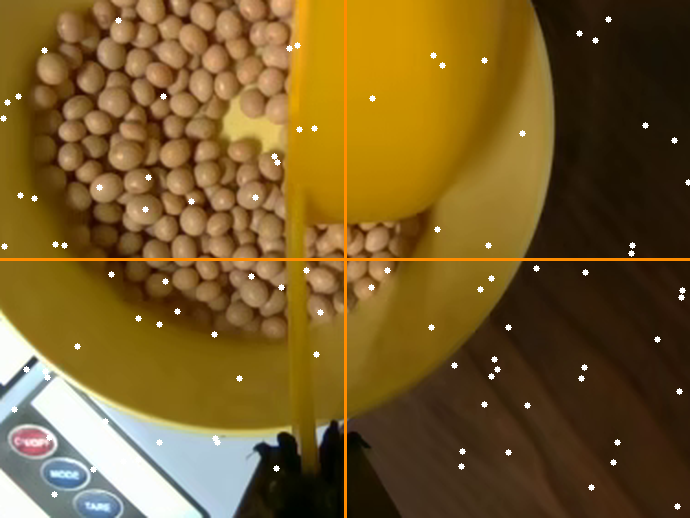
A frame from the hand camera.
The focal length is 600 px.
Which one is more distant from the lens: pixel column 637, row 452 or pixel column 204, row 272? pixel column 637, row 452
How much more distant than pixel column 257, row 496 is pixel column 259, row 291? about 7.5 cm
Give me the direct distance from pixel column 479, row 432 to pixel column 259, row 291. about 10.6 cm
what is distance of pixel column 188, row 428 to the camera about 11.5 cm
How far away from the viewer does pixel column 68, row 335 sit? about 11.9 cm
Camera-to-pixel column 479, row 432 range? about 21.1 cm
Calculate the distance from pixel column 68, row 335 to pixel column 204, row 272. about 3.7 cm
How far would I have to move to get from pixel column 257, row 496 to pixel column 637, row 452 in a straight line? about 18.9 cm
